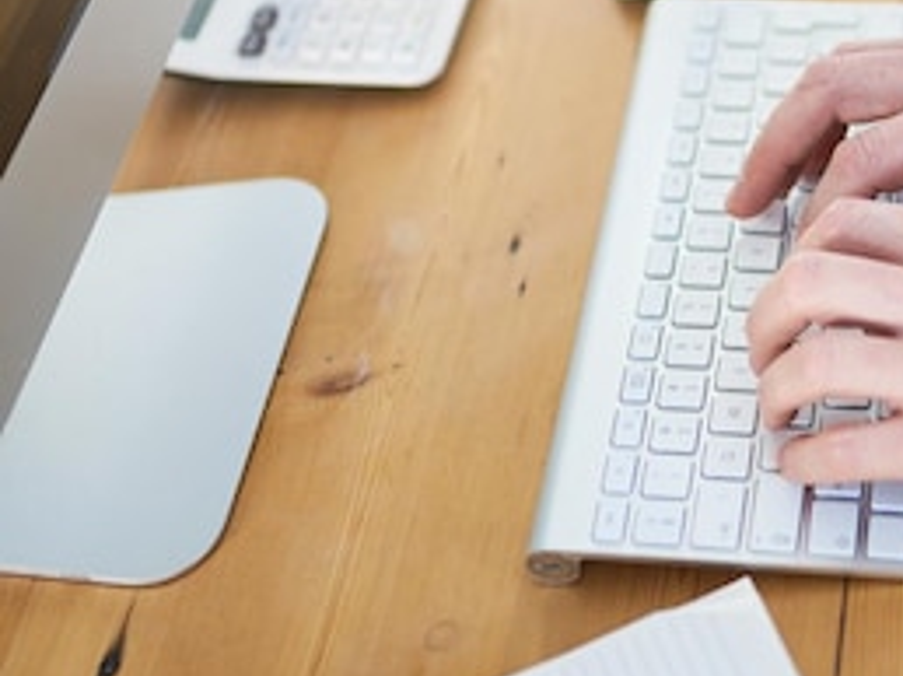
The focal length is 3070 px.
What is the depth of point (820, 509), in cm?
104.5
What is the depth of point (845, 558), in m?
1.030
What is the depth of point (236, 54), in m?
1.251
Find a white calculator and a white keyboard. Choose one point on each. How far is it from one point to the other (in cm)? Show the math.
White calculator: pixel (330, 1), depth ≈ 127.3 cm
White keyboard: pixel (691, 323), depth ≈ 111.0 cm
Gap in the image plane ≈ 19.7 cm
Depth gap = 127.3 - 111.0 = 16.3 cm
Total distance = √(gap in the image plane² + depth gap²) = √(19.7² + 16.3²) = 25.6 cm
